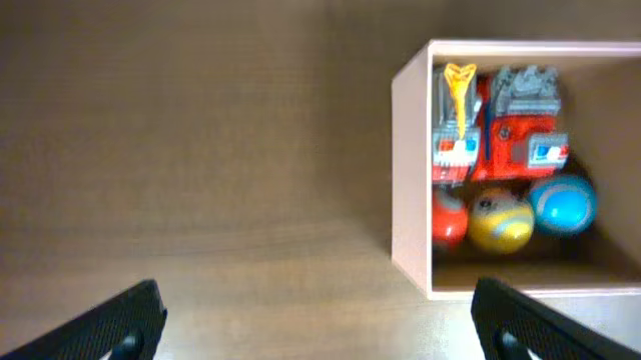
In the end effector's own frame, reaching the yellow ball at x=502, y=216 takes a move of 0.161 metres right, 0.084 metres down and 0.175 metres forward.
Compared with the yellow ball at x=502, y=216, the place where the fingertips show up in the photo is lower.
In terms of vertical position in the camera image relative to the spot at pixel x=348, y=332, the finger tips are further up.
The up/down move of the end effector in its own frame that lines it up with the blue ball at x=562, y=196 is 0.066 metres down.
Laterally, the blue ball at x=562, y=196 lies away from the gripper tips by 0.214 metres right.
